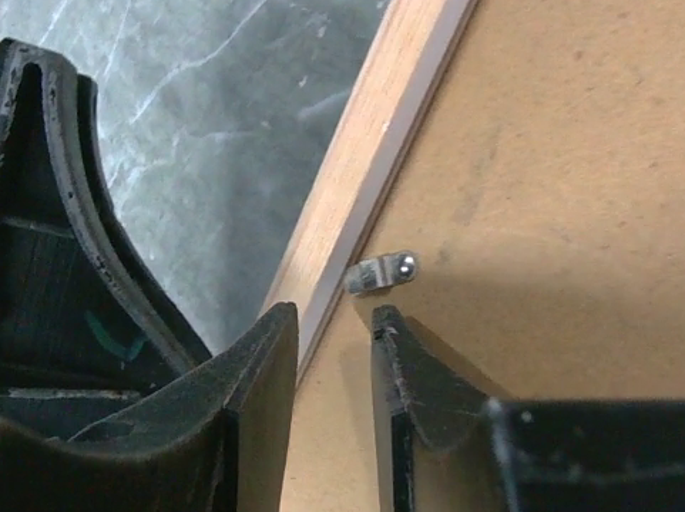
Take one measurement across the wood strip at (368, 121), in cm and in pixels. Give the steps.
True span ≈ 1.7 cm
Edges: (345, 111), (410, 139)
Span in the image = √((410 - 345)² + (139 - 111)²) = 71 px
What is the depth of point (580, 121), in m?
0.122
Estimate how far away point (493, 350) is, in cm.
13.6
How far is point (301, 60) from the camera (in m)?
0.189
